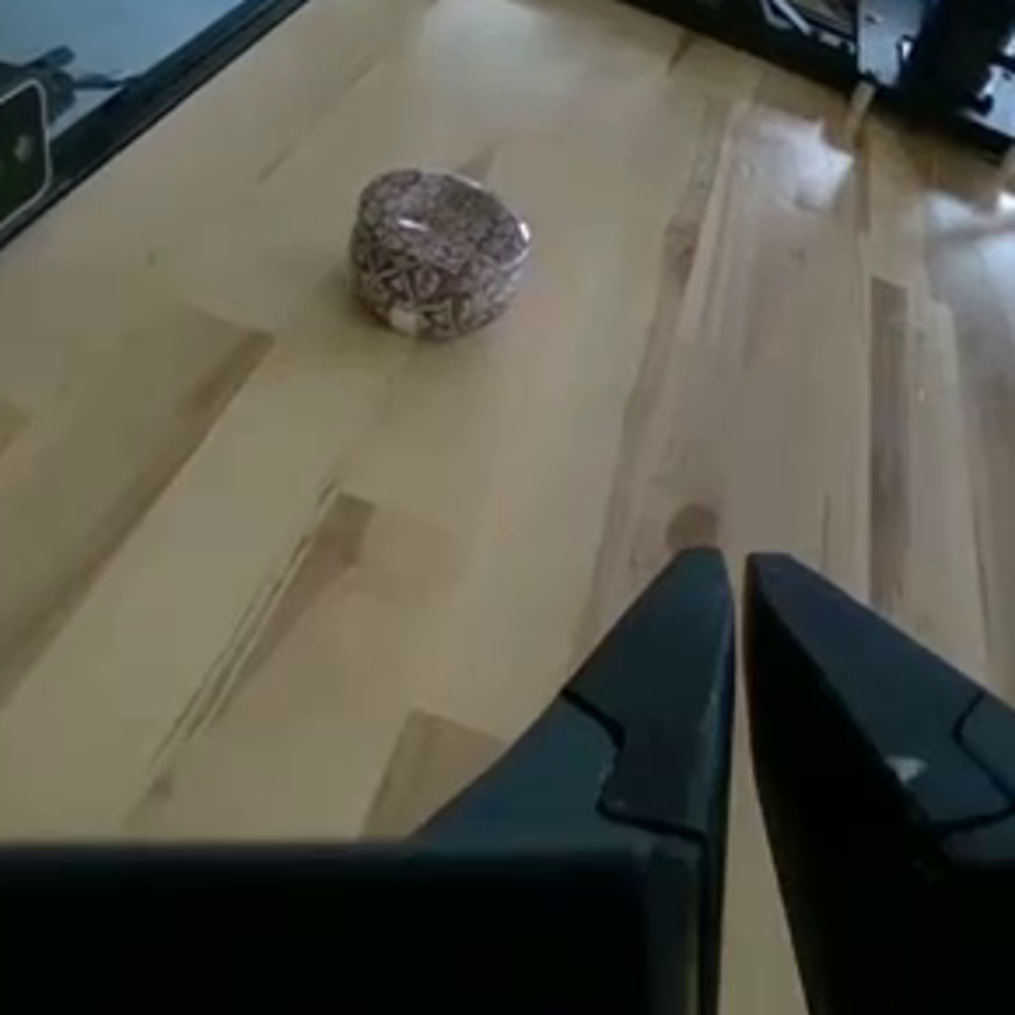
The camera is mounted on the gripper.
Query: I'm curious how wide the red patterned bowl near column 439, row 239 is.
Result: About 6.1 centimetres.
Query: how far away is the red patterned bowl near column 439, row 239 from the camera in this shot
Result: About 40.7 centimetres.
